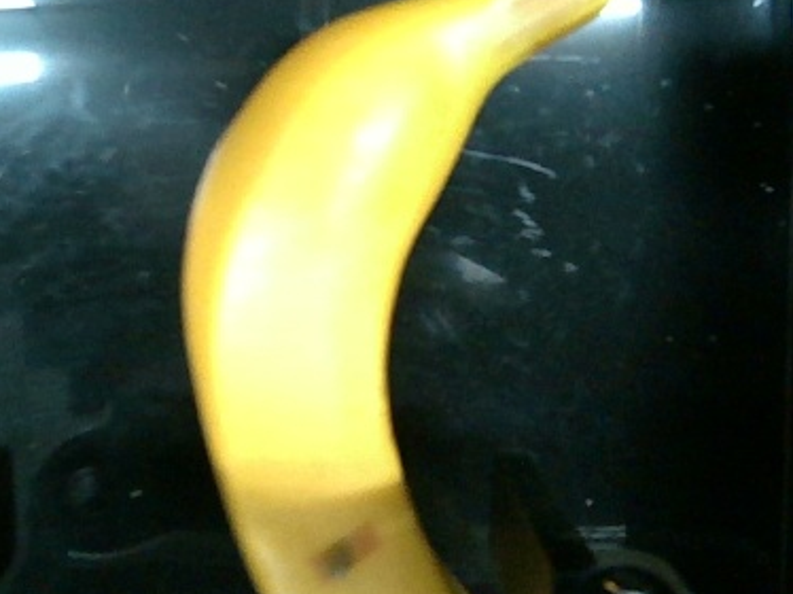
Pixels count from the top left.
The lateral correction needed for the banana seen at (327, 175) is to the right.
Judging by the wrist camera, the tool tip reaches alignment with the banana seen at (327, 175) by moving up.
